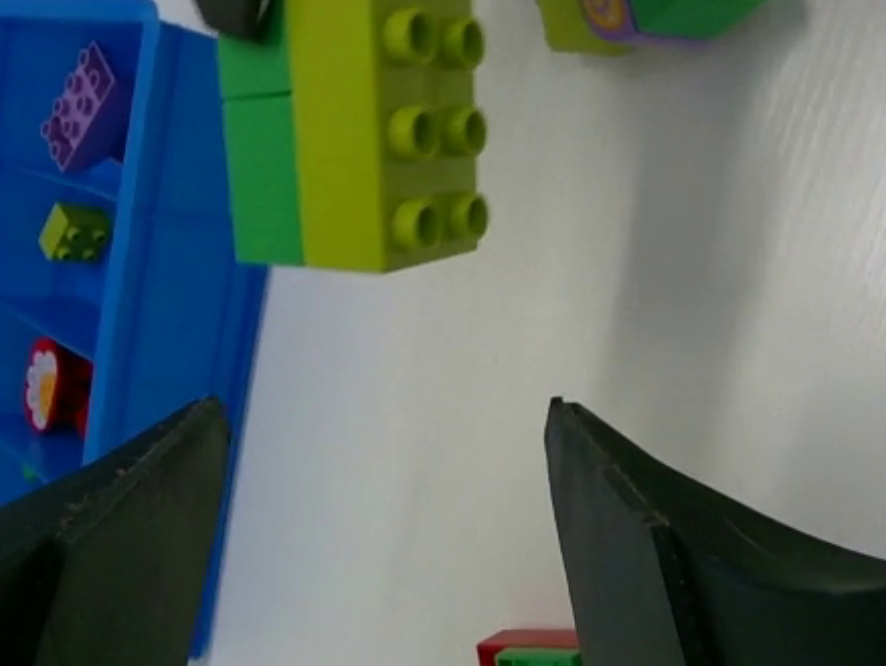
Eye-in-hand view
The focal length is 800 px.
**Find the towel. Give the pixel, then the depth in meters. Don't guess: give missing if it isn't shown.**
missing

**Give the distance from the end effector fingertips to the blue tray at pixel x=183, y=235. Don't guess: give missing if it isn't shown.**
0.243 metres

